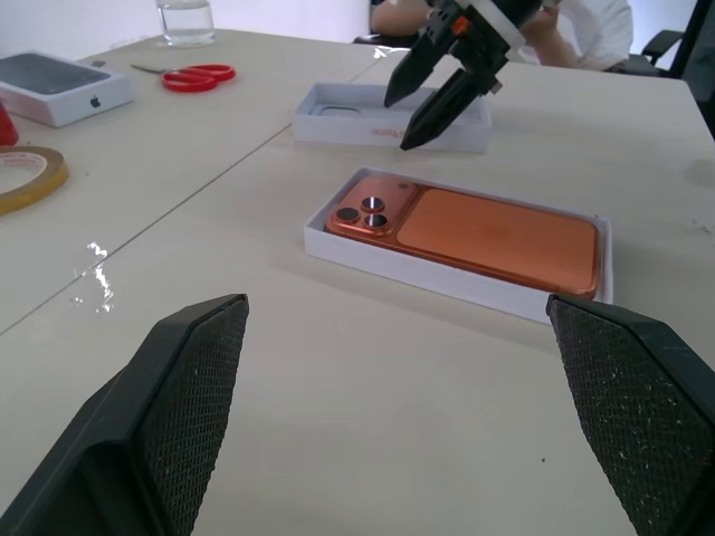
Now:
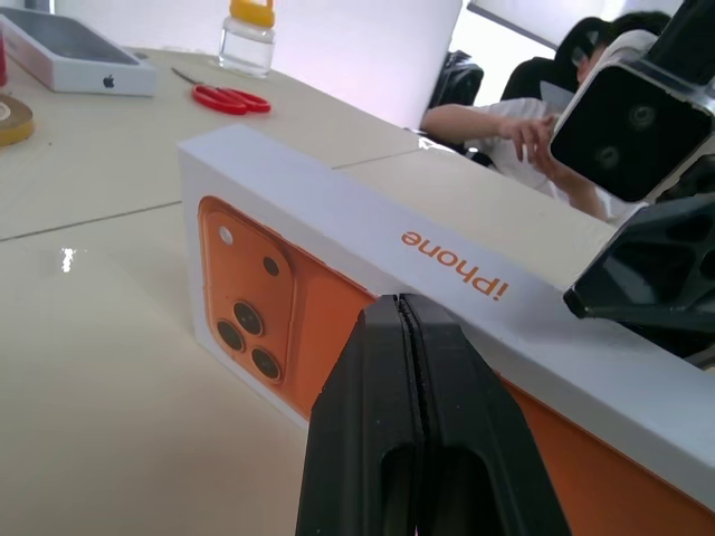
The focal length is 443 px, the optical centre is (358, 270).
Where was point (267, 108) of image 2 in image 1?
[232, 73]
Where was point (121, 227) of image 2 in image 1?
[178, 217]
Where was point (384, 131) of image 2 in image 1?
[341, 53]
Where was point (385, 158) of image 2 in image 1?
[352, 80]
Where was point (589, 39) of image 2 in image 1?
out of view
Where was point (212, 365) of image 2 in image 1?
[293, 285]
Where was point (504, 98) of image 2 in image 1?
out of view
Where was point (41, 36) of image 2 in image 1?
[20, 81]
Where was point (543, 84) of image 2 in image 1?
out of view
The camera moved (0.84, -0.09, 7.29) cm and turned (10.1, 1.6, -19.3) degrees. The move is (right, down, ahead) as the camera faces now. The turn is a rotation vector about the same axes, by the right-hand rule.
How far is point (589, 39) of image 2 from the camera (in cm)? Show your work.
Same point in image 1: out of view, so can't triangulate
Depth ≈ 98.8 cm
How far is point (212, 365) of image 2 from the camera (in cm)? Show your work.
Same point in image 1: (293, 285)
Lens distortion: small
Corrected for the turn = (293, 285) rotated by (-10.1, -1.6, 19.3) degrees = (265, 338)
Parallax in x = 265 - 212 = 53 px
Pixels from centre = 265 - 358 = -93 px
Depth = (focal length · move right - pixels from centre · move ahead) / parallax = (443 · 0.84 - (-93) · 7.29) / 53 = (372.12 - (-677.97)) / 53 = 1050.09 / 53 = 19.8 cm
